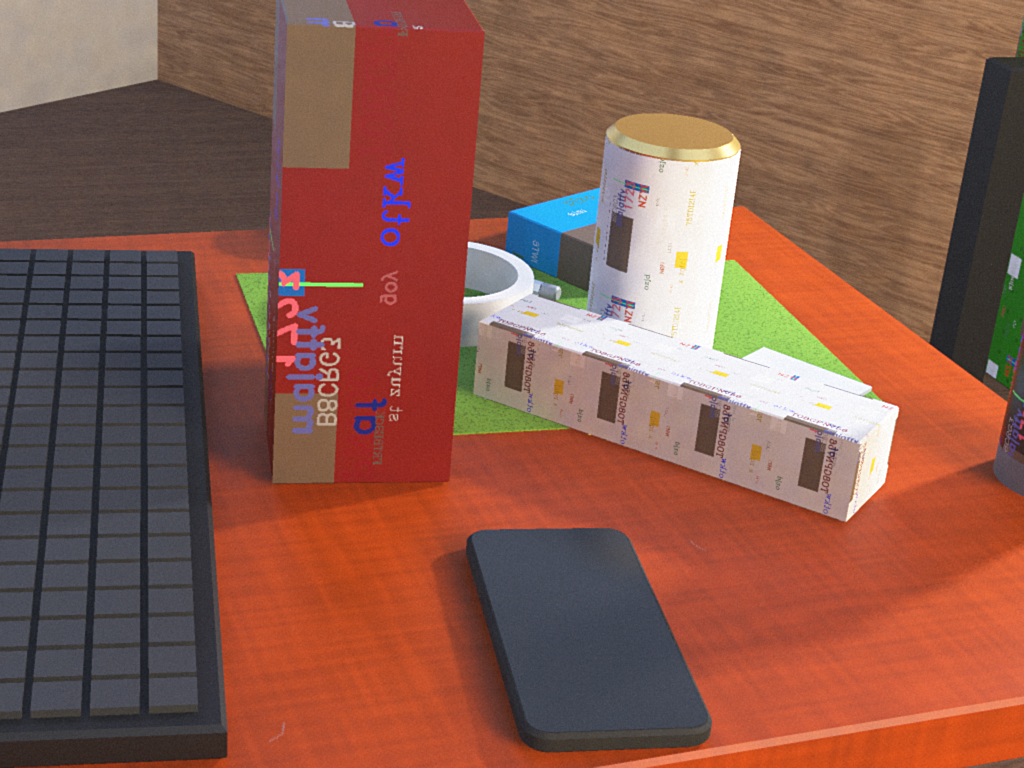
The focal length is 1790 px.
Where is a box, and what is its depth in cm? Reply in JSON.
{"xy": [687, 404], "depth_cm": 80.7}
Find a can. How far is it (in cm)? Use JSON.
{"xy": [663, 224], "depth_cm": 86.3}
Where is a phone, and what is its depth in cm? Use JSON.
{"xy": [583, 642], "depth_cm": 66.7}
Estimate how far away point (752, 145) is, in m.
3.479
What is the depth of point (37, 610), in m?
0.645
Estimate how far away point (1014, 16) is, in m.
3.081
